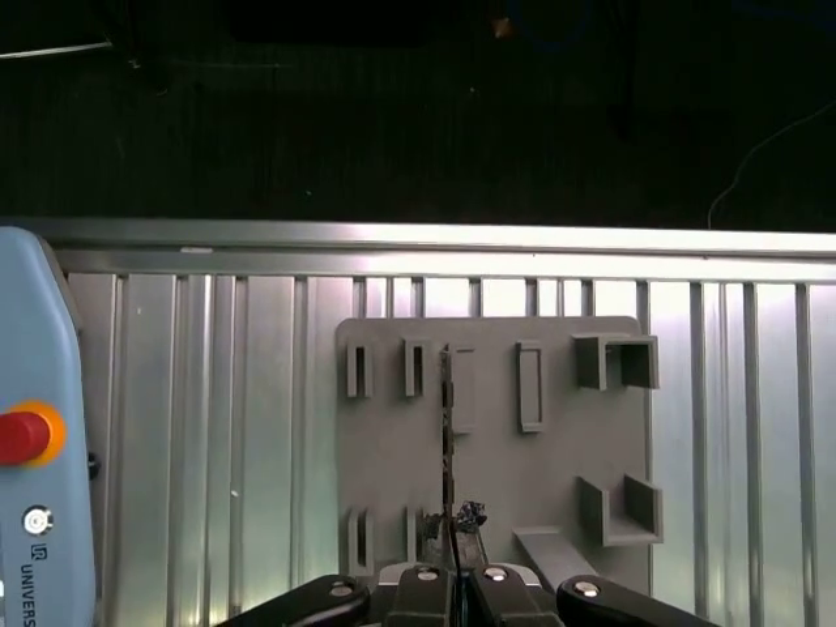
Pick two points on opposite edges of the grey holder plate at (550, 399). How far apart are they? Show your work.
Physical span ≈ 20.9 cm
Edge pixels: (338, 454), (647, 454)
Span in pixels = 647 - 338 = 309 px
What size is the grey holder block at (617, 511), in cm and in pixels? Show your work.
Physical span ≈ 5.1 cm
Edge pixels: (578, 512), (661, 510)
Span in pixels = √((661 - 578)² + (512 - 510)²) = 83 px
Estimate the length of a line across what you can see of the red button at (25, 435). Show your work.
Physical span ≈ 2.7 cm
Edge pixels: (25, 412), (25, 463)
Span in pixels = 463 - 412 = 51 px
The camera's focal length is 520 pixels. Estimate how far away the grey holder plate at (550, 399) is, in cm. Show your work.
Depth = focal length · physical span / span in pixels = 520 · 20.9 / 309 = 35.2 cm
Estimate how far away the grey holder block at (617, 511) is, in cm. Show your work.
Depth = focal length · physical span / span in pixels = 520 · 5.1 / 83 = 32.0 cm
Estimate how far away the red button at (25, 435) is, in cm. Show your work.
Depth = focal length · physical span / span in pixels = 520 · 2.7 / 51 = 27.5 cm
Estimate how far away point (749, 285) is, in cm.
36.9
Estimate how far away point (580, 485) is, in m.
0.346
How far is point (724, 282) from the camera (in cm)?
36.8
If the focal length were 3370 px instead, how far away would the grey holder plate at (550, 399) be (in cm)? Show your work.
Depth = focal length · physical span / span in pixels = 3370 · 20.9 / 309 = 227.9 cm
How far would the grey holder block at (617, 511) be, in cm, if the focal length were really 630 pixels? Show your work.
Depth = focal length · physical span / span in pixels = 630 · 5.1 / 83 = 38.7 cm
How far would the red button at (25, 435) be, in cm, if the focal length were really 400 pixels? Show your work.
Depth = focal length · physical span / span in pixels = 400 · 2.7 / 51 = 21.2 cm
